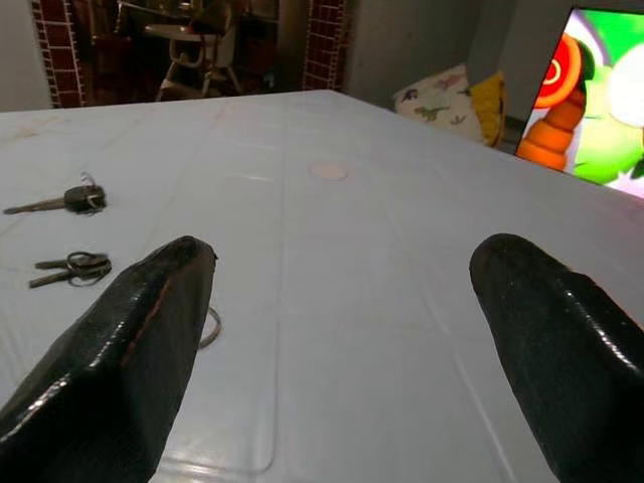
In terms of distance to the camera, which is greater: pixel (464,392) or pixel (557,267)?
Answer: pixel (464,392)
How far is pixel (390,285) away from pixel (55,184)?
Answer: 0.334 meters
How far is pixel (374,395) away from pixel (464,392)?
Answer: Best guess: 0.056 meters.
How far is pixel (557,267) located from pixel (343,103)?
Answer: approx 0.895 meters
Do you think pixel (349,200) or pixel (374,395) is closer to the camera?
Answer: Pixel (374,395) is in front.
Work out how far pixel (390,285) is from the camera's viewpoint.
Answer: The depth is 0.327 meters.
